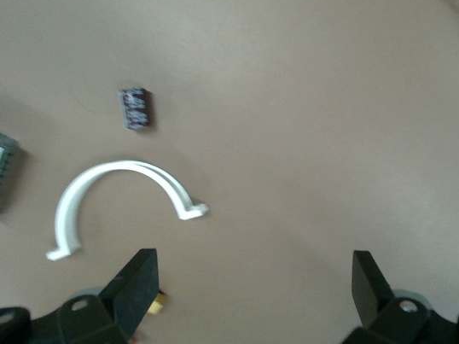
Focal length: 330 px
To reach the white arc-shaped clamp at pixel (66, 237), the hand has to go left.
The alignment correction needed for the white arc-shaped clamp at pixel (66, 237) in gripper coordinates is 24.6 cm left and 7.5 cm down.
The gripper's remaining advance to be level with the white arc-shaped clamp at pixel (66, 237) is 23.1 cm.
